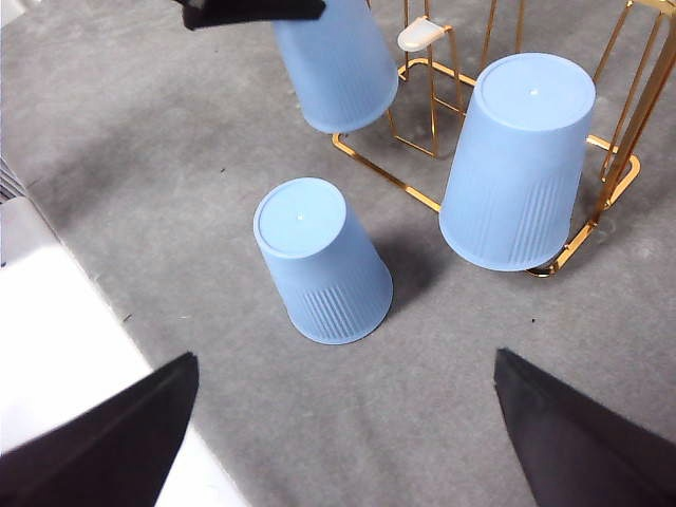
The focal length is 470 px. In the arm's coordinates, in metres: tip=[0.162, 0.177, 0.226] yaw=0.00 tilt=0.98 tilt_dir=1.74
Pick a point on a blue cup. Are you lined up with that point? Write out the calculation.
Blue cup: pixel (332, 279)
Going straight down, the gripper lands at: (428, 485)
Error right in the picture: about -0.039 m
Error up in the picture: about 0.099 m
Picture right, in the arm's axes = (cos(yaw), sin(yaw)) = (cos(0.00), sin(0.00)) = (1.000, 0.000)
Picture up, in the arm's axes = (-sin(yaw), cos(yaw)) = (0.000, 1.000)
Move = error right * picture right + error up * picture up = -0.039 * (1.000, 0.000) + 0.099 * (0.000, 1.000) = (-0.039, 0.099) m
Goal = tip + move = (0.162, 0.177) + (-0.039, 0.099) = (0.123, 0.276) m
Distance to move = sqrt((-0.039)^2 + 0.099^2) = 0.106 m
Lined up (within 0.02 m)? 0.106 >= 0.02, so no
